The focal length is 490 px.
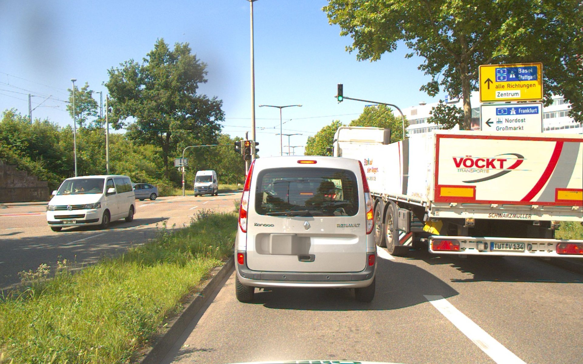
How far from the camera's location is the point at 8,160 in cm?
4045

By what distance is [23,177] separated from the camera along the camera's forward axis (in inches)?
1614

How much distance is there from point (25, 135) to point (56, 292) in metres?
43.8

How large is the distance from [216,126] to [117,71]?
56.0 feet

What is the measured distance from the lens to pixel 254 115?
24349 millimetres

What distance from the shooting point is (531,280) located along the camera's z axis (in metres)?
7.57

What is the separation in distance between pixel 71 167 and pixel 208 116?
32.8 metres

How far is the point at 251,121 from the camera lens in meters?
24.3

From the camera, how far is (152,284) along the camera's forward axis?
5.75 meters

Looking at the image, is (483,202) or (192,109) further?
(192,109)

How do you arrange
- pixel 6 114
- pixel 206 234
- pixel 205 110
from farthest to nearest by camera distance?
pixel 205 110
pixel 6 114
pixel 206 234

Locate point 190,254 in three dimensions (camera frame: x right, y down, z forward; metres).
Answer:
(-1.72, 1.18, 7.98)

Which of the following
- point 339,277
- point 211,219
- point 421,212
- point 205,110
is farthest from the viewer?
point 205,110

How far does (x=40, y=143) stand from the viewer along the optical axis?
44113mm

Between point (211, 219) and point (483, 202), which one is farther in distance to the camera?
point (211, 219)

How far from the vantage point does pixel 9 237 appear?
52.7 feet

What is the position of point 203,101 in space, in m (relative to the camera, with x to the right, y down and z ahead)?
(-13.73, -10.87, 72.33)

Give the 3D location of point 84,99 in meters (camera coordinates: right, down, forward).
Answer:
(-24.02, -8.59, 55.59)

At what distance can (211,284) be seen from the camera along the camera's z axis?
664 centimetres

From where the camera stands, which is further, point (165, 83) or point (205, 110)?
point (205, 110)

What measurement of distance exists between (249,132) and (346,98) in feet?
19.7

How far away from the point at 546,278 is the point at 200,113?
69468 millimetres

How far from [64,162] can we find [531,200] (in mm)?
46228
